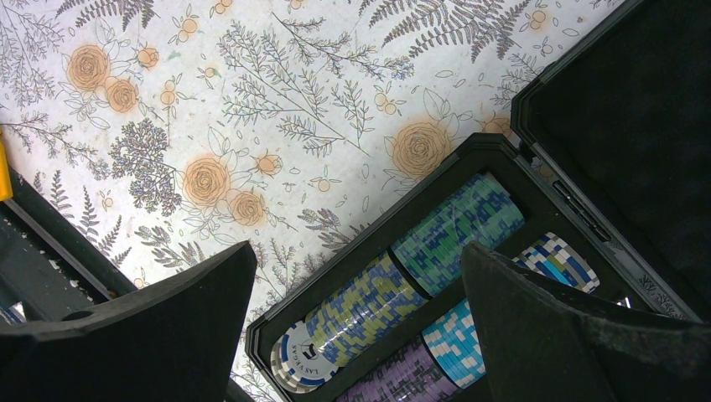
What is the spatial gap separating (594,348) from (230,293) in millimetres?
103

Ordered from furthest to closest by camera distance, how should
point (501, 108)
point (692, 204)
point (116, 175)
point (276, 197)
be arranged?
1. point (116, 175)
2. point (276, 197)
3. point (501, 108)
4. point (692, 204)

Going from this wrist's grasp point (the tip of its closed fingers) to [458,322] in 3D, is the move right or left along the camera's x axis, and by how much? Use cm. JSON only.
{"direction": "right", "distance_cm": 5.6}

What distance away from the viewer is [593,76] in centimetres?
18.2

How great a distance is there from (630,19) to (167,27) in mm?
317

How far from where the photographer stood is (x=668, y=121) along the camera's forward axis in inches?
6.96

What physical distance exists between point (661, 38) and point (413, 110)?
0.143 meters

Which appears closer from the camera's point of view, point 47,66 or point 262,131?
point 262,131

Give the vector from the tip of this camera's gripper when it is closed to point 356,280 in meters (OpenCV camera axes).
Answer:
(0.000, 0.027, 0.065)

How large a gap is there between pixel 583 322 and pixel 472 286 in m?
0.067

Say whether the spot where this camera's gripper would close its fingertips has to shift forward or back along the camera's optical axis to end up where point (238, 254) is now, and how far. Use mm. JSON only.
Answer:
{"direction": "back", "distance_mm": 21}

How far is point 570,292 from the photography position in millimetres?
89

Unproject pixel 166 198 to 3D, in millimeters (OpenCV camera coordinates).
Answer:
(-158, -6, 297)

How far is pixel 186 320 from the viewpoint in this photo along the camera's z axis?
9.1 centimetres

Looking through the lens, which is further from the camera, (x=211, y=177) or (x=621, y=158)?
(x=211, y=177)

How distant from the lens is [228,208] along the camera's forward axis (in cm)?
28.9

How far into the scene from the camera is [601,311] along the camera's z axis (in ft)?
0.248

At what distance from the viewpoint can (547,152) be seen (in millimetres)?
202

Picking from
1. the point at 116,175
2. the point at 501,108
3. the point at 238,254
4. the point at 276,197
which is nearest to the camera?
the point at 238,254

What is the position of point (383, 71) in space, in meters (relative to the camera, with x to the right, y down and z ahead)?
(0.018, -0.100, 0.270)

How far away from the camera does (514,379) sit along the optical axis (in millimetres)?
97

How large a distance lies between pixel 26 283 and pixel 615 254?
0.455 metres

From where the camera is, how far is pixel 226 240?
28.9 cm

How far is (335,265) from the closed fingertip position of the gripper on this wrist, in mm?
79

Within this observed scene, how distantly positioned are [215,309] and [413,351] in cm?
13.4

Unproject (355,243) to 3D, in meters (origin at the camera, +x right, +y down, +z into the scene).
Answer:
(-0.002, 0.023, 0.221)

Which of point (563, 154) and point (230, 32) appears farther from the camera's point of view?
point (230, 32)
